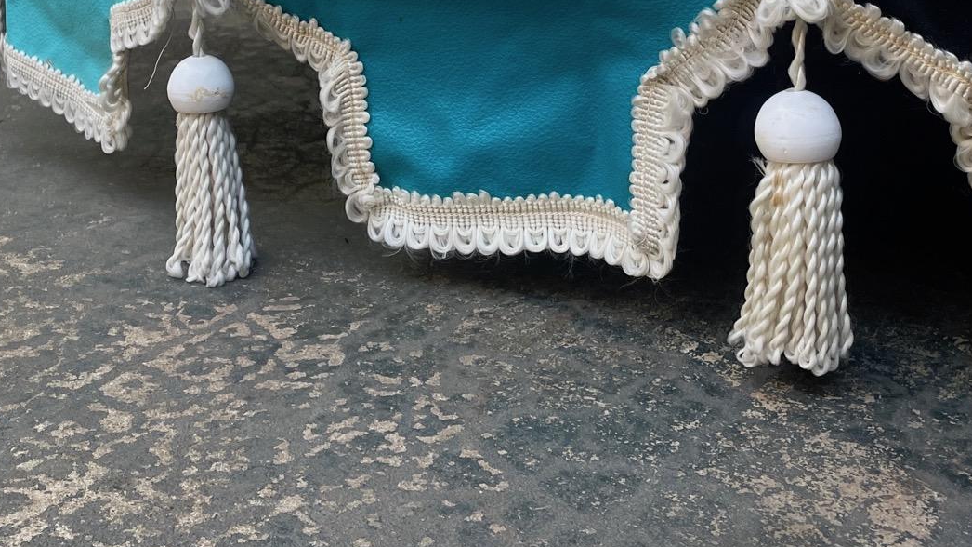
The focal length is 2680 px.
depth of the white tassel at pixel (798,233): 938 mm
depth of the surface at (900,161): 1085 mm
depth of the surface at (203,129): 1070 mm
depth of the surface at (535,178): 1016 mm
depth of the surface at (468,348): 1015 mm
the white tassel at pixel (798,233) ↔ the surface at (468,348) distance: 148 mm
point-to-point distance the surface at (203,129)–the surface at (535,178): 142 mm
